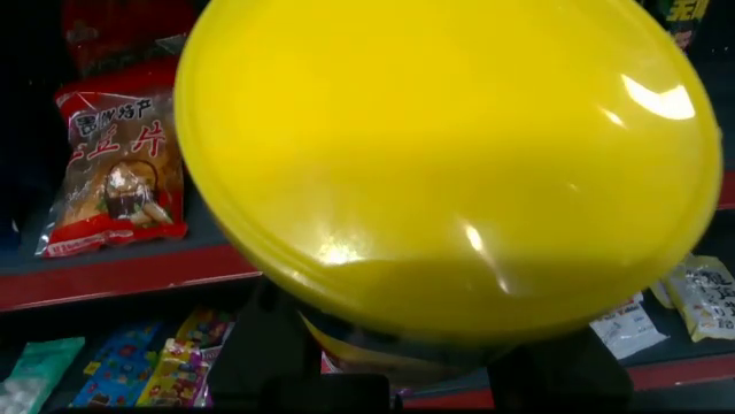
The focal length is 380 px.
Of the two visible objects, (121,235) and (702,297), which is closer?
(121,235)

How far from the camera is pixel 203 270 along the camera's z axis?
1.371ft

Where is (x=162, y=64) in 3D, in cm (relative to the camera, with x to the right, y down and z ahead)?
(-28.9, -21.2, 52.5)

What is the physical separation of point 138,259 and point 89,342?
631 mm

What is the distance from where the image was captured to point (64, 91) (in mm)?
517

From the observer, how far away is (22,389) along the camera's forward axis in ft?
2.63

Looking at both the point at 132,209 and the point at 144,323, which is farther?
the point at 144,323

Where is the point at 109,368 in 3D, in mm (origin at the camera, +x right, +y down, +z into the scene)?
(-541, 322, 784)

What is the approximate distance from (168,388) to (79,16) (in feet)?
2.14

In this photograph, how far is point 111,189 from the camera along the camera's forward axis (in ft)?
1.46

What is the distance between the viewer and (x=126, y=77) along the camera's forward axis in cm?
51.5

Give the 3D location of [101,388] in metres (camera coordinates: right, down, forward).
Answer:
(-0.537, 0.350, 0.756)

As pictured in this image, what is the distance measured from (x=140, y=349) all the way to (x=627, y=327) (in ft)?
3.23

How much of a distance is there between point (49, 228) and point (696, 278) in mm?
1110

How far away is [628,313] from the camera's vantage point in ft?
2.28

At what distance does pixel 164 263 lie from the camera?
42.3 centimetres

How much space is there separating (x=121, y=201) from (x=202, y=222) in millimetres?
96

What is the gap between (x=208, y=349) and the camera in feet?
2.55

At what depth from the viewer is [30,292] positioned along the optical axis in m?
0.44

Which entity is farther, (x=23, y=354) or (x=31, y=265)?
(x=23, y=354)

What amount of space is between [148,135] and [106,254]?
6.09 inches
